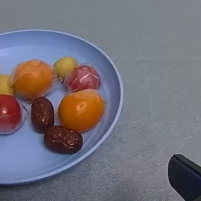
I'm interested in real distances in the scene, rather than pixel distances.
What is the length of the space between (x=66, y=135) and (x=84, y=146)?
18mm

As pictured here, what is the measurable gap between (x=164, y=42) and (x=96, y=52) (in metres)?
0.109

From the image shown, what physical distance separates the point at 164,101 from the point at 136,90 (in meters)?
0.032

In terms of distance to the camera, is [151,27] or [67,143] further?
[151,27]

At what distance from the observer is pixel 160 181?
0.213 meters

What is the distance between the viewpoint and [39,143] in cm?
23.3

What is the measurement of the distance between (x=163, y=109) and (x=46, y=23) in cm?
20.8

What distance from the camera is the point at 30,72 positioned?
248mm

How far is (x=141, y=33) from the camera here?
0.357 metres

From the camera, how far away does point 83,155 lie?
0.201m

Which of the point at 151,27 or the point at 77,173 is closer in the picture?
the point at 77,173

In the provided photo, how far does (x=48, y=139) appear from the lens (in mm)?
221

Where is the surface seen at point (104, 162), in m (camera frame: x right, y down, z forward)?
(0.004, 0.052, 0.226)

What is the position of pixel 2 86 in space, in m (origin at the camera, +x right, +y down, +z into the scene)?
(-0.093, -0.013, 0.250)

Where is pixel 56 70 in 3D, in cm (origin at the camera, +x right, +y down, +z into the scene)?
(-4.6, -3.1, 28.3)

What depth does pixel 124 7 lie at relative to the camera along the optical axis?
0.404m

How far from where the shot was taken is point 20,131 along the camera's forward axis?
0.241 meters

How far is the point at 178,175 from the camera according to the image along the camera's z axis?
4.86 inches

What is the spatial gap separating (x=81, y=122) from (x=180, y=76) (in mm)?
139

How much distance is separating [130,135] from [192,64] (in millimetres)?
133
